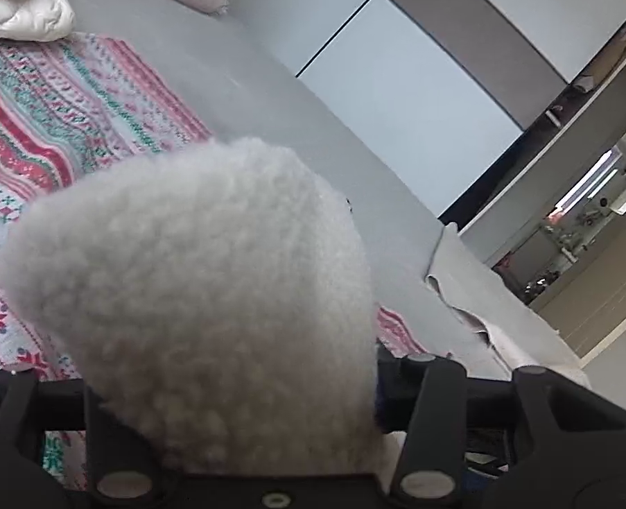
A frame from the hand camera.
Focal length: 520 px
The picture puts the fleece garment at (202, 288) at a depth of 8.3 cm.
The estimated depth of pixel (277, 492) from the camera is 6.3 cm.
Along the camera's viewing axis, pixel (37, 11) is 34.5 cm out.
Along the camera's viewing axis, pixel (56, 313) is 7.8 cm out.
Looking through the camera, pixel (498, 51) is about 188.0 cm away.
The camera is separated from pixel (299, 26) by 201.6 cm.
Seen from the camera, pixel (446, 153) lies at a depth of 203.4 cm.
